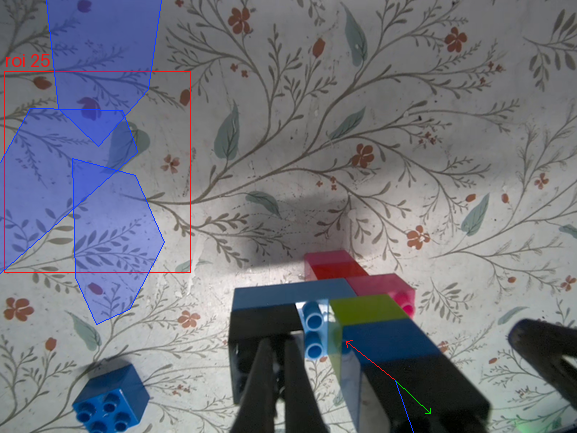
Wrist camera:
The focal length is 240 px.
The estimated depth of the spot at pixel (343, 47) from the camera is 15.1 centimetres.
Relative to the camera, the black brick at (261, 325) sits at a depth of 9.9 centimetres.
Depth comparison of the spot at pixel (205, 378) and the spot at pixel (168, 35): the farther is the spot at pixel (205, 378).
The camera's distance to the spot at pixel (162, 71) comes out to 13.7 centimetres.
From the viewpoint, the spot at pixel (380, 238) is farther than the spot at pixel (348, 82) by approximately 2.8 centimetres.
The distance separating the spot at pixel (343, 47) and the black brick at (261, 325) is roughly 15.6 centimetres.
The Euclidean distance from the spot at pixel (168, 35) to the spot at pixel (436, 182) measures 19.7 centimetres.
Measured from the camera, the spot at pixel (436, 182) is 18.2 centimetres away.
